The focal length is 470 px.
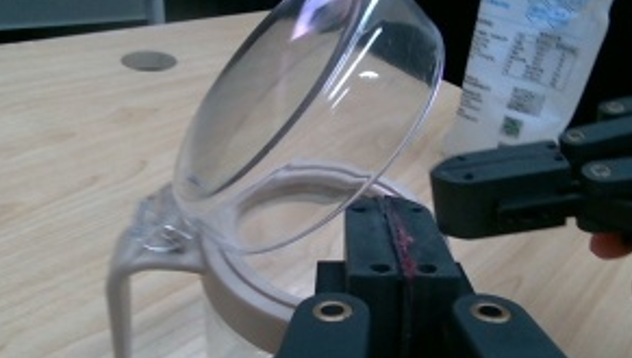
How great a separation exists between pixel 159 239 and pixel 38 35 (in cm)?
166.1

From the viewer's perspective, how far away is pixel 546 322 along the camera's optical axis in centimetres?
24.9

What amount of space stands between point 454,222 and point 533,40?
0.200 m

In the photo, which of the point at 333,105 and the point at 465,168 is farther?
the point at 465,168

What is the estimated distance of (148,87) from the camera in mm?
415

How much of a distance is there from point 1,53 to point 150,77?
13.0 cm

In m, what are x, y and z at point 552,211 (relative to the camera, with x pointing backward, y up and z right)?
(-0.136, -0.010, 0.070)

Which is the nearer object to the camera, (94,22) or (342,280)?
(342,280)

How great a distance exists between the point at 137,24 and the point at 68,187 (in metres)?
1.536

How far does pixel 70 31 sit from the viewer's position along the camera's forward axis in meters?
1.559

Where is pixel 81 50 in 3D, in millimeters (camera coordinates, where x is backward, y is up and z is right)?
(-459, 119, -219)

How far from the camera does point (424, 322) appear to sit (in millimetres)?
76

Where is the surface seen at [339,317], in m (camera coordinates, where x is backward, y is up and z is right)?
(-0.070, -0.021, 0.004)

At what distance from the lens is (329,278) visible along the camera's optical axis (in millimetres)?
89

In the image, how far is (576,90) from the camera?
0.939 ft

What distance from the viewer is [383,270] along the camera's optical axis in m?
0.082

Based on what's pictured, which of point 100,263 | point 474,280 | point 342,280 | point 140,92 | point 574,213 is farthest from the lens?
point 140,92

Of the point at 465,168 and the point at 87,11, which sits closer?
the point at 465,168

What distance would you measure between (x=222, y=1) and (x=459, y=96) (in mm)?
1730

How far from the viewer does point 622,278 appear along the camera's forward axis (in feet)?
0.942

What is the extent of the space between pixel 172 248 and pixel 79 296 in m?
0.123

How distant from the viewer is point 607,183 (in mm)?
125

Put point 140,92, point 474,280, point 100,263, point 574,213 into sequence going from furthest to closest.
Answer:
point 140,92 → point 474,280 → point 100,263 → point 574,213
